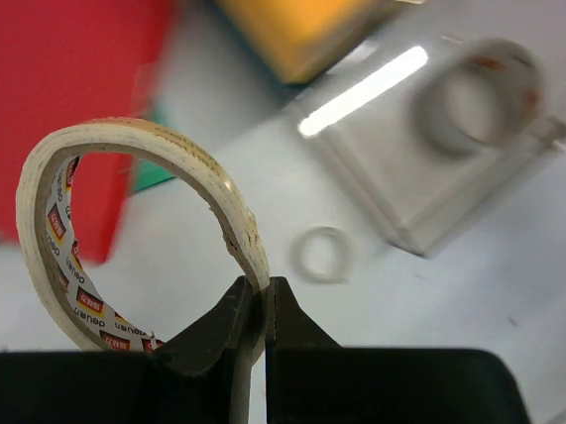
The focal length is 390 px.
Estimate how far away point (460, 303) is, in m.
0.370
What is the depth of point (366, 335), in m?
0.368
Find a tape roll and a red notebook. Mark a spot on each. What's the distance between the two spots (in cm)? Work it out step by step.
Tape roll: pixel (506, 68), depth ≈ 34.4 cm
Red notebook: pixel (46, 66), depth ≈ 30.2 cm
Gap across the image ≈ 38.9 cm
Depth gap = 34.4 - 30.2 = 4.2 cm
Total distance = √(gap across the image² + depth gap²) = √(38.9² + 4.2²) = 39.1 cm
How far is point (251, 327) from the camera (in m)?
0.128
